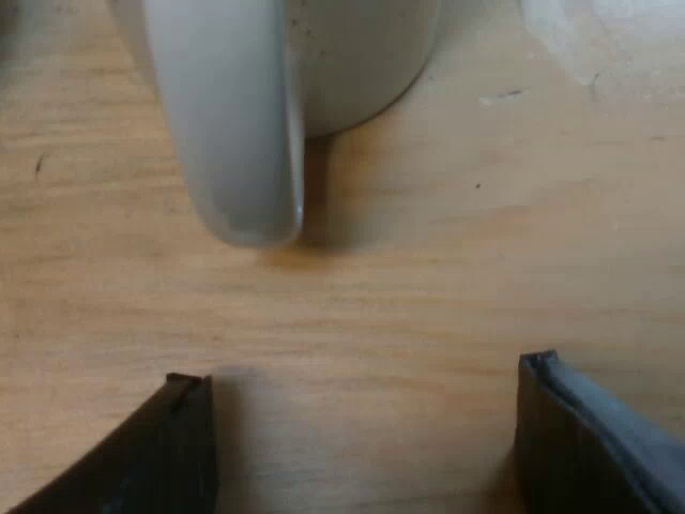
From the lens, the mug at pixel (246, 107) is about 8.2 cm away.
The spot at pixel (644, 240) appears at a camera distance of 14.7 cm.
The depth of the spot at pixel (400, 315) is 13.9 cm.
The camera sees the spot at pixel (353, 214) at a depth of 14.9 cm.
